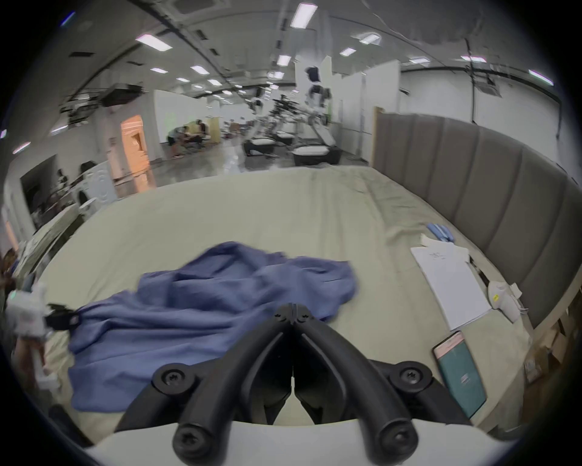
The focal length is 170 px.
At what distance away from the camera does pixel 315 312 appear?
0.231m

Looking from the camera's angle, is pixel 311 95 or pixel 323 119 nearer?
pixel 311 95

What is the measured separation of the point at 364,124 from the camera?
254.5 centimetres

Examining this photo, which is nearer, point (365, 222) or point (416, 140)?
point (365, 222)

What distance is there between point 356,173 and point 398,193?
0.892 feet

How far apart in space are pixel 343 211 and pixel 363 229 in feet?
0.323

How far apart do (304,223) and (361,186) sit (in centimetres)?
36.5

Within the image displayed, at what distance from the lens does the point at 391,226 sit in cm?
42.0

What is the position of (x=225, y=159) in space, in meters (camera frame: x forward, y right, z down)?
(3.781, -1.589, -1.791)

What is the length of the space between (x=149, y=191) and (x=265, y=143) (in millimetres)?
3075

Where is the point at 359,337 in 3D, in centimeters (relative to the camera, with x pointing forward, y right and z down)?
(20.8, 10.0, 15.1)

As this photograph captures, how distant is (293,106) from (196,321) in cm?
238.0

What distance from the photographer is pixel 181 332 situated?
194 mm

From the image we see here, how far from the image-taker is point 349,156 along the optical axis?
124.32 inches

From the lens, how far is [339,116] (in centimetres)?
342.9

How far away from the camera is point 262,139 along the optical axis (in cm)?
346.1

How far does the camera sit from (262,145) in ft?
11.106

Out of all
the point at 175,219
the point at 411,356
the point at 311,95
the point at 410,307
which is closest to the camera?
the point at 411,356

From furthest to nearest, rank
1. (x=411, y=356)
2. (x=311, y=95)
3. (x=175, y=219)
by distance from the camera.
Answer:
(x=311, y=95)
(x=175, y=219)
(x=411, y=356)

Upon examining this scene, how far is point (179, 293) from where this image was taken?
23.4cm

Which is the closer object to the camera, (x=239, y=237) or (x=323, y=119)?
(x=239, y=237)

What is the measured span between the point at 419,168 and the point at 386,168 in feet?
0.797

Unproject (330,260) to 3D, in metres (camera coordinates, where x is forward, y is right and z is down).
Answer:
(0.318, 0.074, 0.051)
